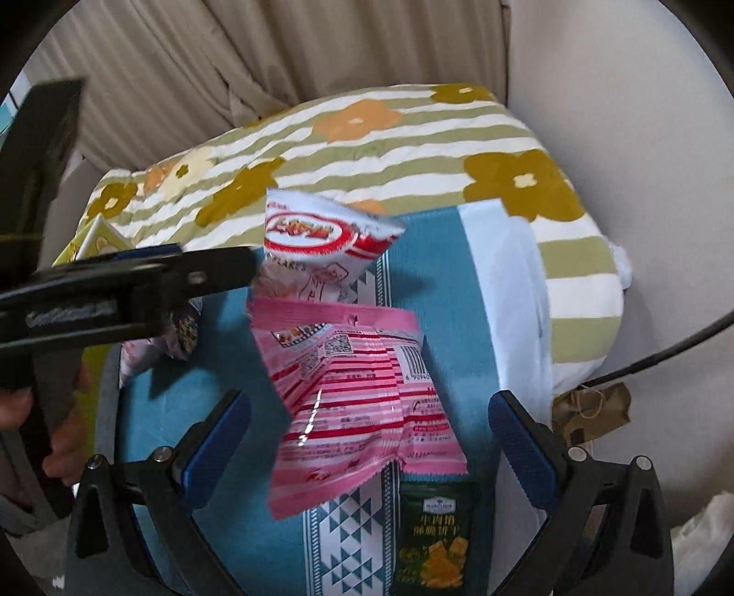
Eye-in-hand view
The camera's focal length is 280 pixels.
Input: Tell me the distance between the camera and the pink packet at (358,399).
Options: 12.0 centimeters | 21.2 centimeters
Output: 12.0 centimeters
Input: Checking: how far is the point at (253,391) from the point at (328,540)?
Options: 13.2 centimeters | 8.5 centimeters | 5.5 centimeters
Output: 13.2 centimeters
Input: In this photo, does the point at (521,177) lie less than 27 centimeters from the point the shot was taken from?
Options: Yes | No
Output: No
Input: How far is the point at (521,177) away from the pink packet at (358,399)?
Options: 82.4 centimeters | 57.2 centimeters | 39.7 centimeters
Output: 57.2 centimeters
